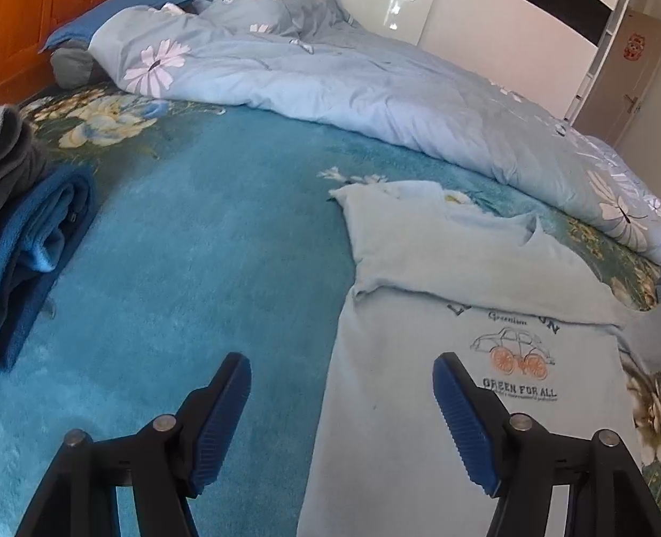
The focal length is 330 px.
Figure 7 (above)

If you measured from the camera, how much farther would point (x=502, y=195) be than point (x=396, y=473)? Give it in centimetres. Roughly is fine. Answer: 29 centimeters.
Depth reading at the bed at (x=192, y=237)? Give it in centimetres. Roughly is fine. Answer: 27 centimeters.
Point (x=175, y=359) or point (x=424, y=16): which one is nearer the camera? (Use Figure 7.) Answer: Point (x=175, y=359).
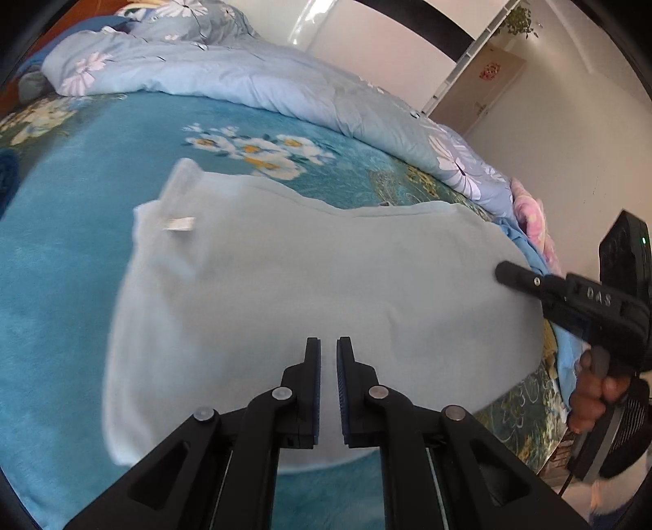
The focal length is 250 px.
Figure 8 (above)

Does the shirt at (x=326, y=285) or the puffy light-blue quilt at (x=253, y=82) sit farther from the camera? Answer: The puffy light-blue quilt.
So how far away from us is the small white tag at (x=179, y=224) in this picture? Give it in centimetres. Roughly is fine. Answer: 15 centimeters.
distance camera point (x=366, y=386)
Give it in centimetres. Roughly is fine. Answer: 8 centimeters.
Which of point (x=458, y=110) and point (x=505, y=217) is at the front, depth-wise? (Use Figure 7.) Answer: Point (x=505, y=217).
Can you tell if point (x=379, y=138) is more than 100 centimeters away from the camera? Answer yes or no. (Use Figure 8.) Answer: No.
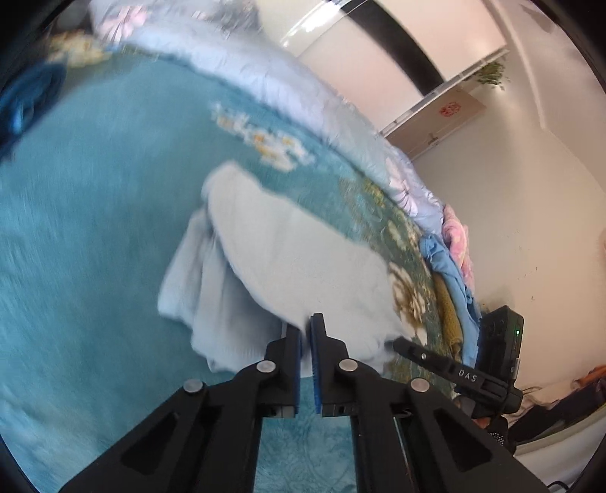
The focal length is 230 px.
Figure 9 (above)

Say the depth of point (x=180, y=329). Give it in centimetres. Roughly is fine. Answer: 14 centimeters.
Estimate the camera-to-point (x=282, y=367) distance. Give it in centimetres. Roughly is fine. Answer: 8 centimeters.
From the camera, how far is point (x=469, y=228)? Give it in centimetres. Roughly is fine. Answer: 199 centimeters.
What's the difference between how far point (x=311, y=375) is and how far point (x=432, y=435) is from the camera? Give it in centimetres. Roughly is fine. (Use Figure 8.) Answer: 3 centimeters.
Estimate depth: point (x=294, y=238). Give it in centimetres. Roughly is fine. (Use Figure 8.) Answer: 21 centimeters.
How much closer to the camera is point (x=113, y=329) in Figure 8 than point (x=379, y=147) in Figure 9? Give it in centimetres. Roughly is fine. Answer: 62 centimeters.
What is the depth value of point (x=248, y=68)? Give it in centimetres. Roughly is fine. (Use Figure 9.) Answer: 37 centimeters.
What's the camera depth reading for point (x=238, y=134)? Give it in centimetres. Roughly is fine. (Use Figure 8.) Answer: 31 centimeters.
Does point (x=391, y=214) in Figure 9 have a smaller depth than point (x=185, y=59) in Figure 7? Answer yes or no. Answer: No.
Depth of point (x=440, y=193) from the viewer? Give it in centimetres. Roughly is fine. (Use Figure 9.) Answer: 239 centimeters.
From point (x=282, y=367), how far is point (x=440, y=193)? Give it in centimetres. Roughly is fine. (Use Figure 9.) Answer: 298 centimeters.
